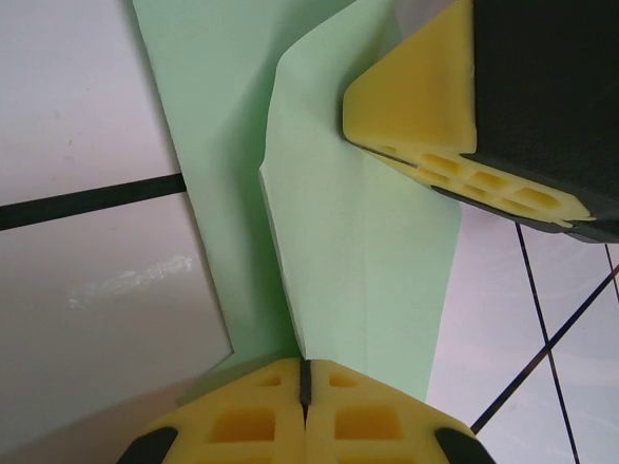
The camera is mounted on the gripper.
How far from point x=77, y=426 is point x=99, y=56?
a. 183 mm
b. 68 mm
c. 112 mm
b

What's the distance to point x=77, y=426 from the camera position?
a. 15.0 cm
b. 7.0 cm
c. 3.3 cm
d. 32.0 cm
b

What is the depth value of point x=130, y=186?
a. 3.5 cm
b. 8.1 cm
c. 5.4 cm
b

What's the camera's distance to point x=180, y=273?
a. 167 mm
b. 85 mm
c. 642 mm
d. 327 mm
b

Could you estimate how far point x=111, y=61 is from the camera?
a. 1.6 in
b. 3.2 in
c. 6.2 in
b

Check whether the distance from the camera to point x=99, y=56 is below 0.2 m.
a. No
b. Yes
b

